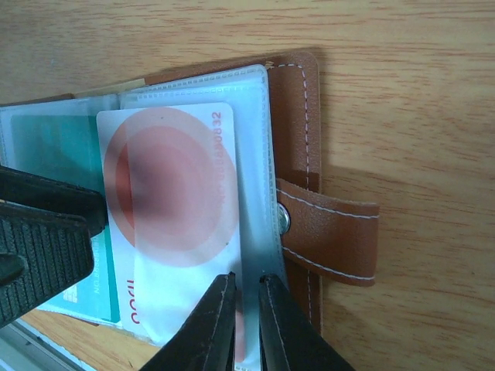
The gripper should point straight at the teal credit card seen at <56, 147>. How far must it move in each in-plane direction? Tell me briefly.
I'd say 0.079 m to the left and 0.031 m up.
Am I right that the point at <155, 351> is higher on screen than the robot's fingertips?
No.
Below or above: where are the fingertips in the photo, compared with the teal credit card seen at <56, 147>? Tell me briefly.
The fingertips appear below the teal credit card seen at <56, 147> in the photo.
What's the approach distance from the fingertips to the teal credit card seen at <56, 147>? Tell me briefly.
0.046 m from the fingertips.
